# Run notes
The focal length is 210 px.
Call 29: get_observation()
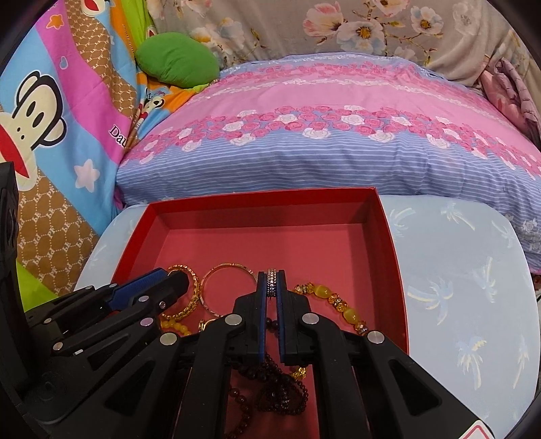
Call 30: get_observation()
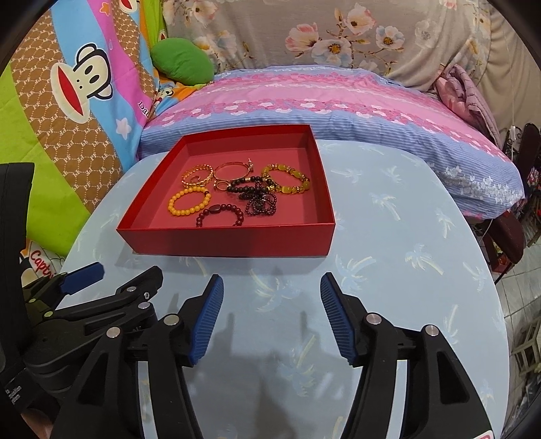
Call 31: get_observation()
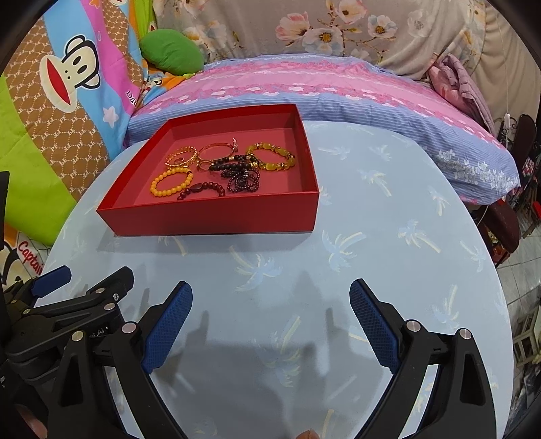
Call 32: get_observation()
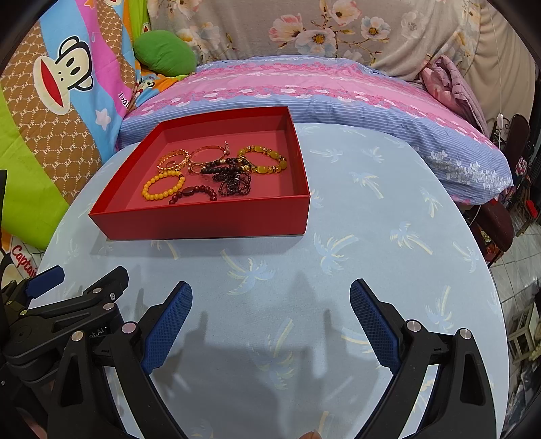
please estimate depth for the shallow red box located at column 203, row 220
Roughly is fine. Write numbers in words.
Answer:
one hundred eighty millimetres
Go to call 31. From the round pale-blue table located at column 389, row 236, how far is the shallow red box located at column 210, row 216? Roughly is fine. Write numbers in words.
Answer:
one hundred seventy-seven millimetres
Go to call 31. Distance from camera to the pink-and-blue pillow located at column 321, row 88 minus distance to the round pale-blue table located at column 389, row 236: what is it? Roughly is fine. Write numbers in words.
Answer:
two hundred forty-three millimetres
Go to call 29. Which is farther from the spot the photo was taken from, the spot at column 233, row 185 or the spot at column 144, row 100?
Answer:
the spot at column 144, row 100
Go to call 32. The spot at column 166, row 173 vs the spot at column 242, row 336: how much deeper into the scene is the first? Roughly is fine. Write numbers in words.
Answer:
one hundred thirty-two millimetres
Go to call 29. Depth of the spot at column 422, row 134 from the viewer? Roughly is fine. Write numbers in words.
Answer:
two hundred thirty-four millimetres
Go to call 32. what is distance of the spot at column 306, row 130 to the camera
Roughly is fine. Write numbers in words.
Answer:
three hundred forty-seven millimetres
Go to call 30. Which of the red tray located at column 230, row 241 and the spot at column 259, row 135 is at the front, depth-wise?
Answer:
the red tray located at column 230, row 241
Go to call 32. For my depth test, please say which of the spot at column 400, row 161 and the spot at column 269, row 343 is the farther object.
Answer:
the spot at column 400, row 161
